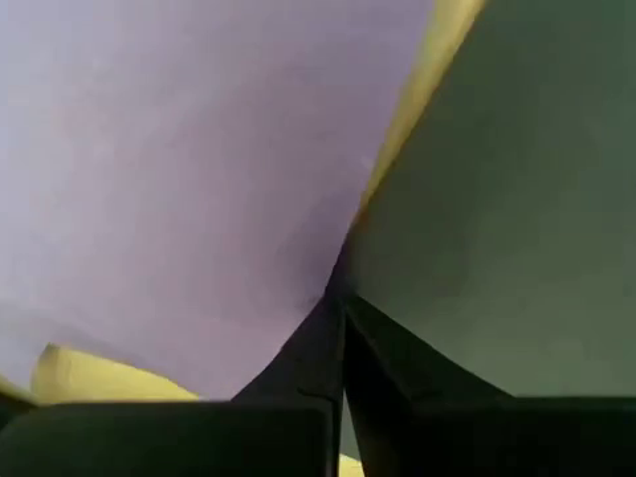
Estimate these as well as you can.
1. distance camera point [288, 321]
Roughly is fine.
12 centimeters
2. How much distance separates the camera from point [408, 195]? Roughly is fine.
10 centimeters
3. what is distance of point [9, 261] to the camera
Roughly is fine.
12 centimeters
4. What's the camera depth reading for point [48, 73]? Roughly is fine.
9 centimeters
5. quick q: point [308, 60] under 4.3 centimeters from the cam? Answer yes or no.
no
6. How far back from the lens is point [313, 269]? Roughly is fine.
11 centimeters
7. Estimate the camera's range to point [212, 256]. Roughly is fine.
11 centimeters
